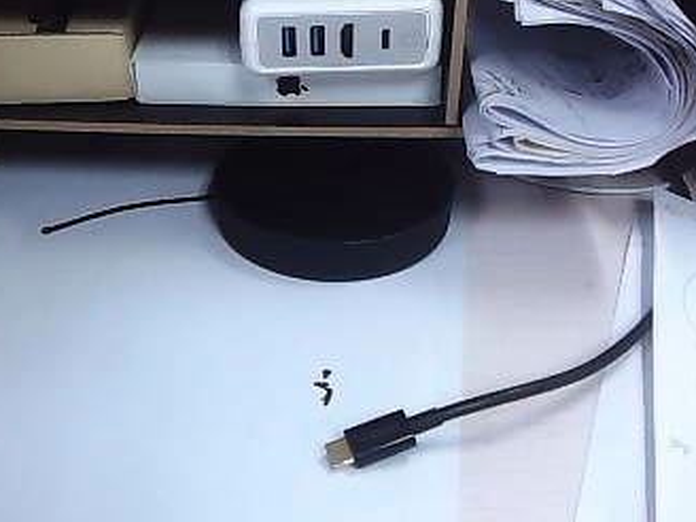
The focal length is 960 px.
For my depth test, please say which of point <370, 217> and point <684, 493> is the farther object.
Point <370, 217> sits farther back.
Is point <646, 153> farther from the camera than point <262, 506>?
Yes
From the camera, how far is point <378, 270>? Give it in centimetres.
38.1 centimeters.
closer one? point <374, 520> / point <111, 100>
Point <374, 520> is the nearer one.
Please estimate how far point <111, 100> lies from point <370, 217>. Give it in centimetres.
12.3 centimeters
